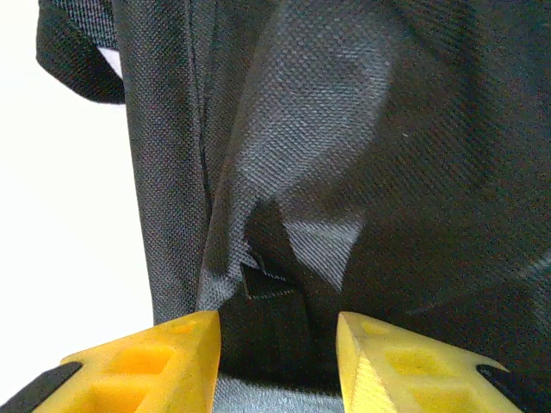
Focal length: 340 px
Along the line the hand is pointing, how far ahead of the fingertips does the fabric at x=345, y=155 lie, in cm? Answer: about 1.2 cm
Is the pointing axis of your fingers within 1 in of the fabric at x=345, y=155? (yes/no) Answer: no
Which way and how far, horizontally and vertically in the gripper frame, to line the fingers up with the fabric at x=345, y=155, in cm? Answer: right: 1.6 cm, up: 4.6 cm
